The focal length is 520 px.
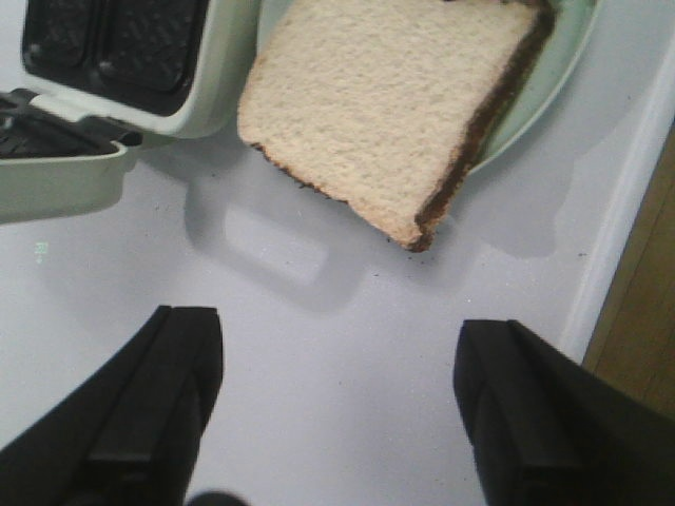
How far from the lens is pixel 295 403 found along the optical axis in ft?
1.002

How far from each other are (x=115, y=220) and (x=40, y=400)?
246 mm

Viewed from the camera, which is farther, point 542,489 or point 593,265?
point 593,265

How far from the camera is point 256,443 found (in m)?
0.327

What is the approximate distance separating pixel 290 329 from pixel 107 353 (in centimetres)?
22.6

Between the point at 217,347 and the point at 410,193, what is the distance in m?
0.121

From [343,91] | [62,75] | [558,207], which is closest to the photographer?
[558,207]

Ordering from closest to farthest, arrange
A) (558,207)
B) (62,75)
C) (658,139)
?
1. (658,139)
2. (558,207)
3. (62,75)

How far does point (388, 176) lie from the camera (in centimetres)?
21.6

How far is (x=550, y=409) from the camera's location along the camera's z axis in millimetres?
83

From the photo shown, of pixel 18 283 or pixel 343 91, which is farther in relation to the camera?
pixel 18 283

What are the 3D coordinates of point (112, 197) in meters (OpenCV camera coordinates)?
(-0.116, -0.016, 0.267)

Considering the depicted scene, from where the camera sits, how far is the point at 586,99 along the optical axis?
20.6 centimetres

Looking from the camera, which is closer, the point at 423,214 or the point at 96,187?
the point at 423,214

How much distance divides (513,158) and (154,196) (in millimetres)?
279

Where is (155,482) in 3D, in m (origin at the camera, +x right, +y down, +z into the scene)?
(-0.025, 0.035, 0.073)

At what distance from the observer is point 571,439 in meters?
0.078

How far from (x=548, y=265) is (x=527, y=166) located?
4.2 centimetres

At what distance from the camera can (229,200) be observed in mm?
343

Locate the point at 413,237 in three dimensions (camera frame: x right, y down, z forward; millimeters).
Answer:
(29, 3, 201)

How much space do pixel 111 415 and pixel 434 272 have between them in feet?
0.620

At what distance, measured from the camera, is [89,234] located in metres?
0.468

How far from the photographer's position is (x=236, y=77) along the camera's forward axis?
0.983ft
